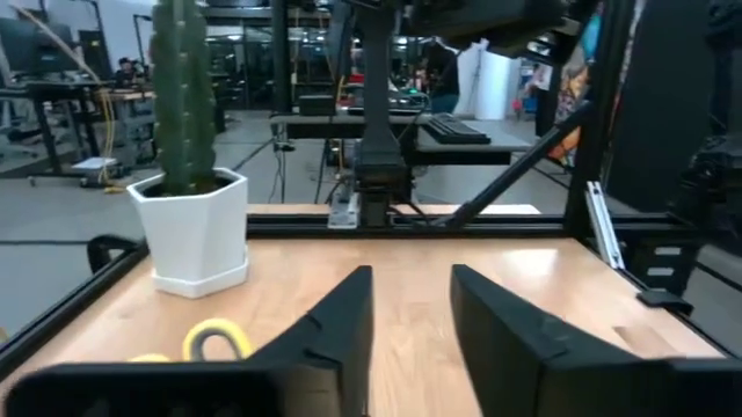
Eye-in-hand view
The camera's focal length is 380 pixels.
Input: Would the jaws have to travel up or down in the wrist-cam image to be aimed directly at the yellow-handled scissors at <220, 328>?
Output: down
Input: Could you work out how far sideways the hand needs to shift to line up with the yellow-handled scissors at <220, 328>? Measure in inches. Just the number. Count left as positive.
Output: 3.5
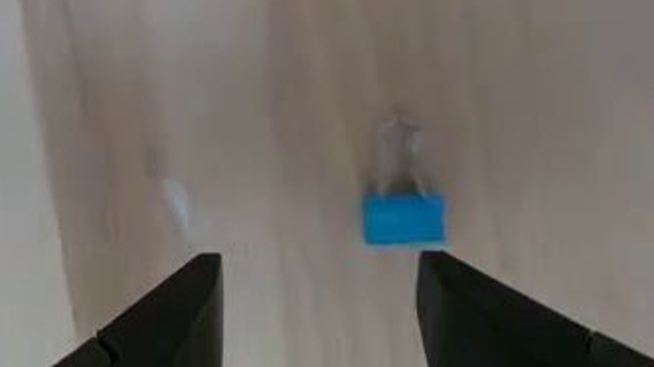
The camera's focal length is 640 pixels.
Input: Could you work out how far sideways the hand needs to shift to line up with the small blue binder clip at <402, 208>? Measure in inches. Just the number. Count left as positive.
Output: -0.7
